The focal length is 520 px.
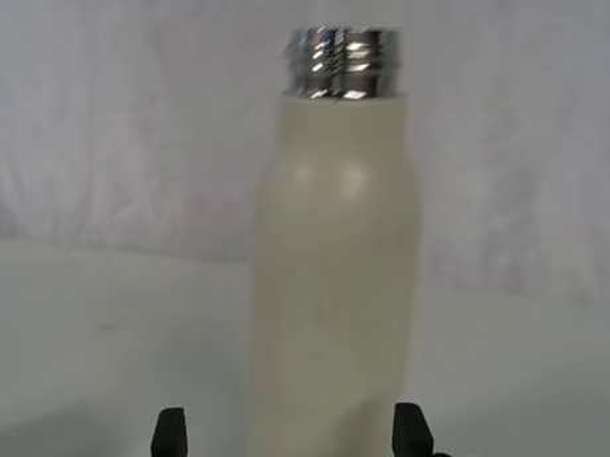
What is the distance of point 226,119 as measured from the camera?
0.59 metres

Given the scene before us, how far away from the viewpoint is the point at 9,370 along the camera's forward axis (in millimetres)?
362

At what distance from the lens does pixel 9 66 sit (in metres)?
0.63

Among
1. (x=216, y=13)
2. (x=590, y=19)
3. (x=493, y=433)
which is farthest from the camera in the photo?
(x=216, y=13)

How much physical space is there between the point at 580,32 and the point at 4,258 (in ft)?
2.05

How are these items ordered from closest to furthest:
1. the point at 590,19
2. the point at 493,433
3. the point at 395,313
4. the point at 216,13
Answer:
1. the point at 395,313
2. the point at 493,433
3. the point at 590,19
4. the point at 216,13

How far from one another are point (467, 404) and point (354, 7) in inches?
15.07

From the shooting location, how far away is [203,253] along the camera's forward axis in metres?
0.65

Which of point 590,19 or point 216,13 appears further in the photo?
point 216,13

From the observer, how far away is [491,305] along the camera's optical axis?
492mm

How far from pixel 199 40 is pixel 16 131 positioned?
28.1 cm

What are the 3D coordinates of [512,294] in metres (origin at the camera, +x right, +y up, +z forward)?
(0.223, -0.072, 0.576)

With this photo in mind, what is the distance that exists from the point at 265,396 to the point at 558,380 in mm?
267

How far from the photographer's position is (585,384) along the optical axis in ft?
1.23

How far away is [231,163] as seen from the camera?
1.970ft

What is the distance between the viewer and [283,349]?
0.625 feet

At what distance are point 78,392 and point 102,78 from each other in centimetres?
39.9

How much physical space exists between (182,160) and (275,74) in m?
0.15

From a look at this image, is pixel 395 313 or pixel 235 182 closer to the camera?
pixel 395 313

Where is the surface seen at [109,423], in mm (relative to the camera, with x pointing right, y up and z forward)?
(-123, -122, 314)

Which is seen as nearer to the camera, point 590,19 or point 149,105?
point 590,19

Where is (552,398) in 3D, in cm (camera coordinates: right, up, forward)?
(16.7, -11.5, 35.9)

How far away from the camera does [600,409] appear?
348mm
